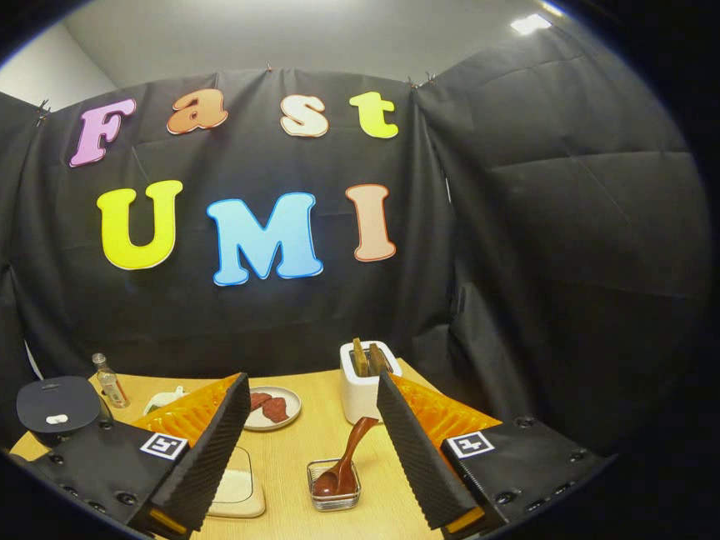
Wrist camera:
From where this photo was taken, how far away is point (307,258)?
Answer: 33.6 inches.
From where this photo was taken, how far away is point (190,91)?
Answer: 24.5 inches.
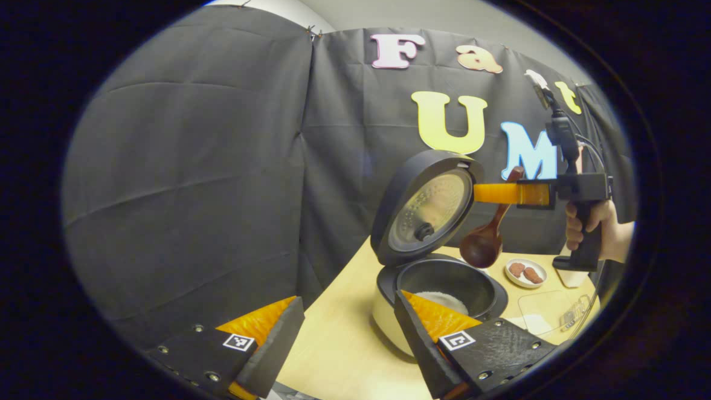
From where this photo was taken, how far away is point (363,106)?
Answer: 32.0 inches.
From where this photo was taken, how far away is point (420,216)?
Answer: 14.2 inches.
